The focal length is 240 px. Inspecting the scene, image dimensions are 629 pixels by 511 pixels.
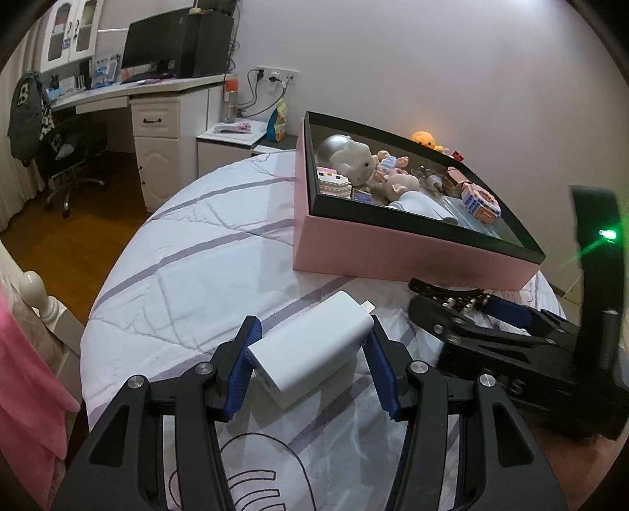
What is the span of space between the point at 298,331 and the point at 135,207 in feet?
5.006

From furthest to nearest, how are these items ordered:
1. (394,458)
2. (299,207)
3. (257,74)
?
1. (257,74)
2. (299,207)
3. (394,458)

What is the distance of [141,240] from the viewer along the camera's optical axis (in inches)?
5.84

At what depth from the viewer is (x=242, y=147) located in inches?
39.50

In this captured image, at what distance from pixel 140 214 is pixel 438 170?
4.707ft

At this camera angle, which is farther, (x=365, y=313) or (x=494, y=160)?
(x=494, y=160)

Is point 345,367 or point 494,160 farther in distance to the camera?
point 494,160

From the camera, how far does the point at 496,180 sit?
3.928 feet

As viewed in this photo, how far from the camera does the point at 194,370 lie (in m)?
0.071

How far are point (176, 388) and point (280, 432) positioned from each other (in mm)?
55

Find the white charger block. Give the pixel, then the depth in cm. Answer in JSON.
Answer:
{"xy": [311, 354], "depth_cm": 8.4}

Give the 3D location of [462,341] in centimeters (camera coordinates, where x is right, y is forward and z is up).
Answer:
(7.4, 9.4, -4.0)

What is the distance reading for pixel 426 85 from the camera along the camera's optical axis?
0.944m

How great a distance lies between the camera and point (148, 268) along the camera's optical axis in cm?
13.2

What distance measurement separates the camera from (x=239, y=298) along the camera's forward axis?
13.6 cm

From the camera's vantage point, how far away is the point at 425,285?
16.5 centimetres

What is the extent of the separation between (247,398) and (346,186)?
0.182 metres

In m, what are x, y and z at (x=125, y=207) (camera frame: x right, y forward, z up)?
(-1.118, 1.144, 0.314)
